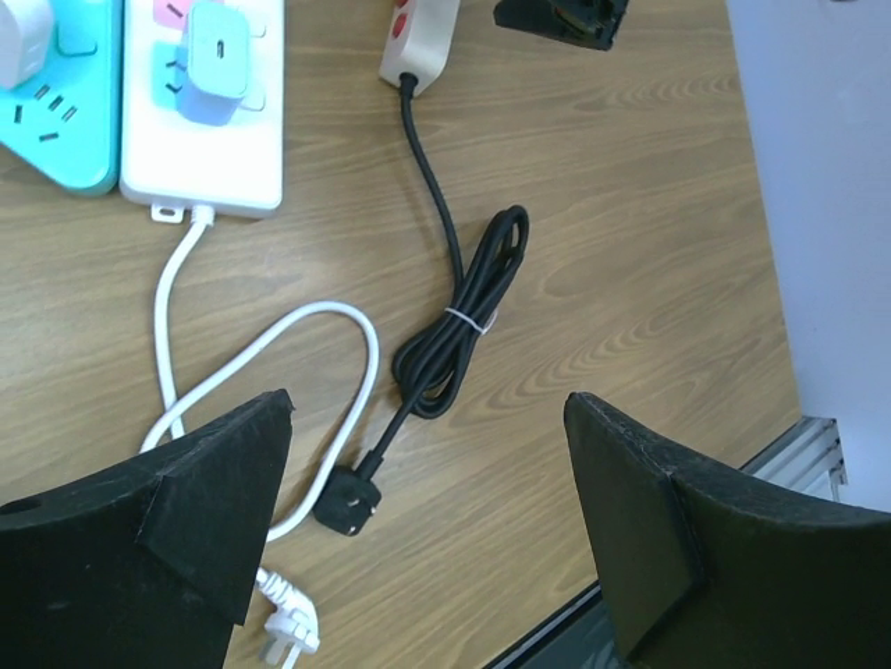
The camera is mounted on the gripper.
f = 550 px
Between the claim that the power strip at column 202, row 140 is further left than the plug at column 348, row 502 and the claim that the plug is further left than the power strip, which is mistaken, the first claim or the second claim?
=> the second claim
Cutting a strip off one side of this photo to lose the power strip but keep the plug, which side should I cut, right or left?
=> left
